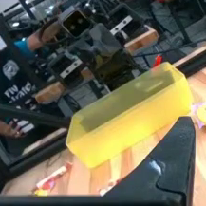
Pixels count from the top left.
Q1. Could you estimate how far point (44, 44) is from the camera? Roughly is fine. Answer in a sentence.
A1. I'd estimate 637 millimeters.

Q2. Range to point (120, 29)? Roughly is fine. Answer in a sentence.
A2. I'd estimate 578 millimeters.

Q3. What is the distance between the camera and point (107, 43)? Roughly is fine. Answer in a sentence.
A3. Point (107, 43) sits about 562 millimeters away.

Q4. At what distance from the camera does point (62, 22) appear? Roughly is fine. Tell me briefly.
A4. Around 584 millimeters.

Q5. Find the depth of point (72, 11). Roughly is fine. Tell me briefly.
A5. Approximately 577 millimeters.

Q6. How much distance separates the camera from point (30, 179)? Roughly is fine. Tell me briefly.
A6. 750 millimeters from the camera.

Q7. Depth of point (134, 99) from the viewer? Roughly is fine. Tell me briefly.
A7. Maybe 739 millimeters.

Q8. Give me the direct distance from point (44, 44) to point (107, 43). Roughly is fine. Tell me briefly.
A8. Estimated: 140 millimeters.

